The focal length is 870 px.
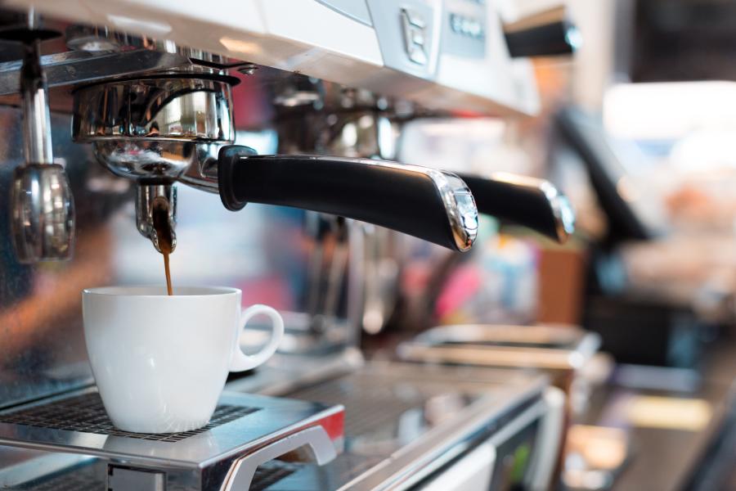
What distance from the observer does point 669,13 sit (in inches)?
109

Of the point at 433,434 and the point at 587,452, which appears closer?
the point at 433,434

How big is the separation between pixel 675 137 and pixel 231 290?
2.98 metres

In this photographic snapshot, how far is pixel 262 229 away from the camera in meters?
0.95

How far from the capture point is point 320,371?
2.96 ft

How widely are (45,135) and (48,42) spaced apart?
0.05 m

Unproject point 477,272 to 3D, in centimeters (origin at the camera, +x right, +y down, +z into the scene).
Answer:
(20, 5, 160)

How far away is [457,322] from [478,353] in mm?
486

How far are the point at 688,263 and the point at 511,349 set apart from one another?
1.20m

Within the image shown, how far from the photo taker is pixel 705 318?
196 cm

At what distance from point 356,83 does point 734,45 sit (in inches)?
104

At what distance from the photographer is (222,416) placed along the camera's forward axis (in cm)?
53

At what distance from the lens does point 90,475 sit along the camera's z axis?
549 millimetres

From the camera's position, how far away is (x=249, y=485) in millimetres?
458

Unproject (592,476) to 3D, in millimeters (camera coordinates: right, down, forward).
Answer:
(247, 255, 958)

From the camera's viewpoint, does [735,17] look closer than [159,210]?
No

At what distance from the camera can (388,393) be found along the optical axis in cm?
84

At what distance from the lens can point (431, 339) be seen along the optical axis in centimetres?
113

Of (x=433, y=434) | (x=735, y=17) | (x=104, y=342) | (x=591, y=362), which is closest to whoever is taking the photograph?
(x=104, y=342)

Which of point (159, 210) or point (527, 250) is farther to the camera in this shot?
point (527, 250)

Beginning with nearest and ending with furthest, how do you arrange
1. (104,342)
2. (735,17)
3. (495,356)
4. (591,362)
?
1. (104,342)
2. (495,356)
3. (591,362)
4. (735,17)

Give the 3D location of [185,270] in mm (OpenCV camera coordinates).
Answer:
(-164, 22, 781)

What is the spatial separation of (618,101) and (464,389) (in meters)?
2.49
